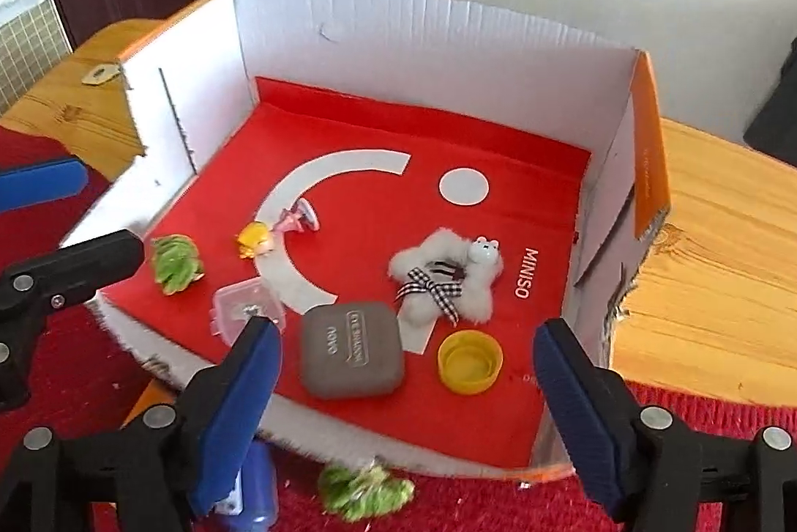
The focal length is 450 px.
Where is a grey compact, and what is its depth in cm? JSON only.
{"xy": [353, 350], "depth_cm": 19.5}
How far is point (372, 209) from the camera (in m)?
0.279
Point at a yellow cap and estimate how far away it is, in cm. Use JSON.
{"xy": [470, 361], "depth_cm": 20.3}
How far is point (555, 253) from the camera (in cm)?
25.3
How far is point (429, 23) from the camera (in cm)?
25.8
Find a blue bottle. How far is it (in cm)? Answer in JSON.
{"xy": [255, 519], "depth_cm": 14.6}
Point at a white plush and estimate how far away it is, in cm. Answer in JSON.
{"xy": [448, 281], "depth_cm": 22.8}
